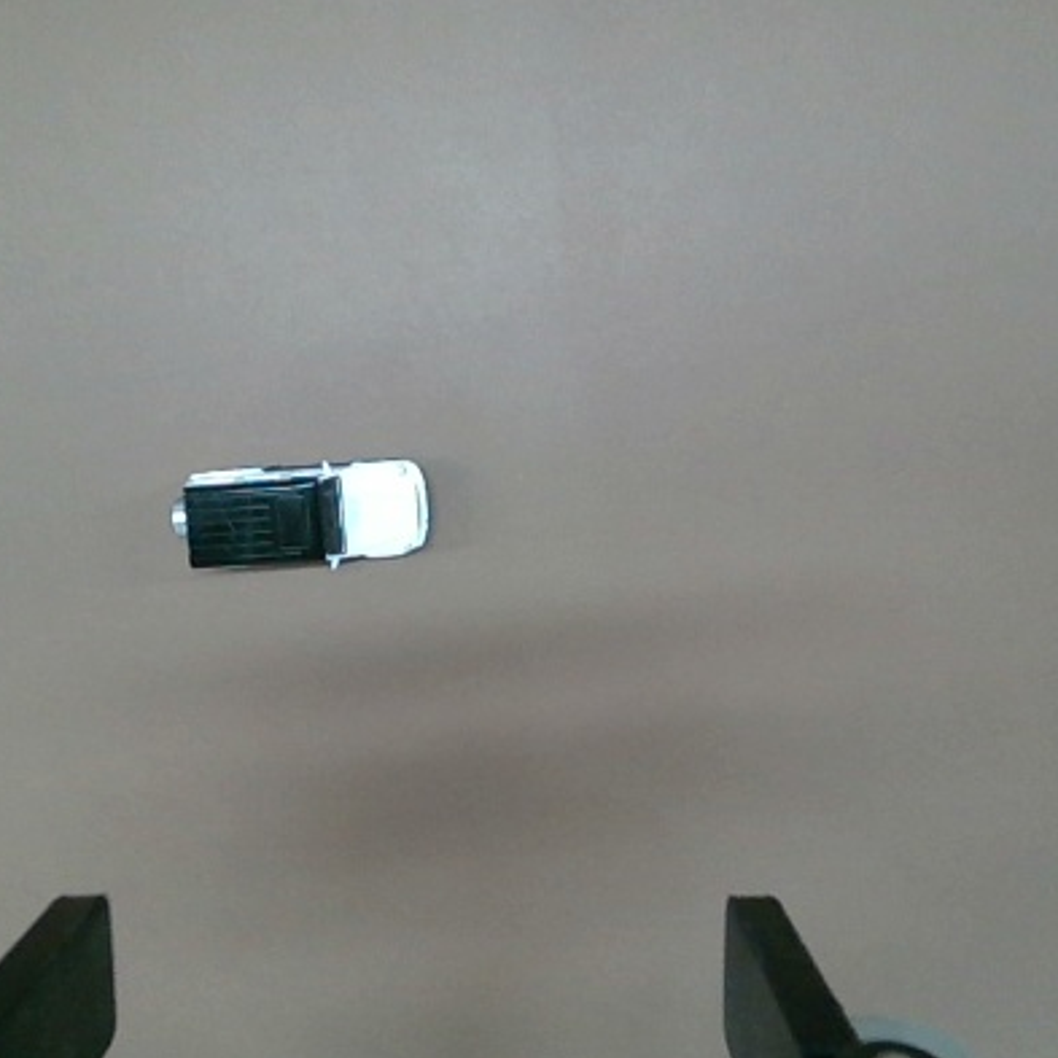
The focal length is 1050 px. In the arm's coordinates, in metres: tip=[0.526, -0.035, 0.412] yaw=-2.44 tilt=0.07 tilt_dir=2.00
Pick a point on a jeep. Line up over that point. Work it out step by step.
Jeep: pixel (308, 512)
Going straight down, the gripper lands at: (483, 516)
Offset right in the picture ~ -0.090 m
Offset up in the picture ~ 0.010 m
Picture right, in the arm's axes = (cos(yaw), sin(yaw)) = (cos(-2.44), sin(-2.44)) = (-0.764, -0.645)
Picture up, in the arm's axes = (-sin(yaw), cos(yaw)) = (0.645, -0.764)
Move = offset right * picture right + offset up * picture up = -0.090 * (-0.764, -0.645) + 0.010 * (0.645, -0.764) = (0.075, 0.050) m
Target = tip + move = (0.526, -0.035) + (0.075, 0.050) = (0.601, 0.015) m
Distance to move = sqrt(0.075**2 + 0.050**2) = 0.090 m
Already lined up (within 0.02 m)? 0.090 >= 0.02, so no
